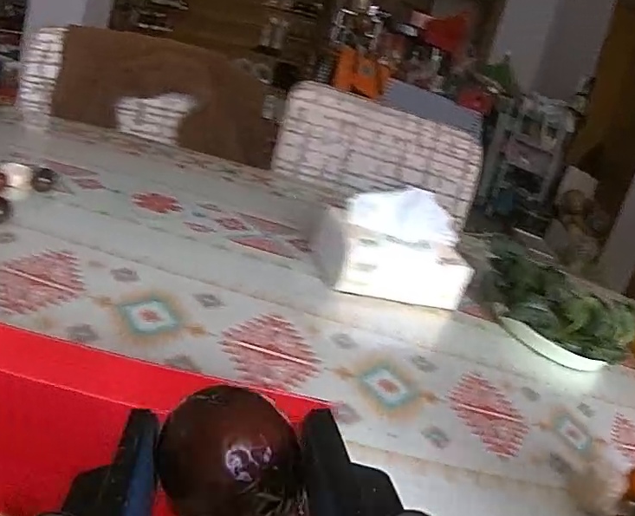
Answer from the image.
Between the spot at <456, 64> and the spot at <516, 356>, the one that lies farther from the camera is the spot at <456, 64>.
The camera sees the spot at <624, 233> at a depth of 9.6 feet.
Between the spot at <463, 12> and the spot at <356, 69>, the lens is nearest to the spot at <356, 69>.
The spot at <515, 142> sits 12.7 feet from the camera.
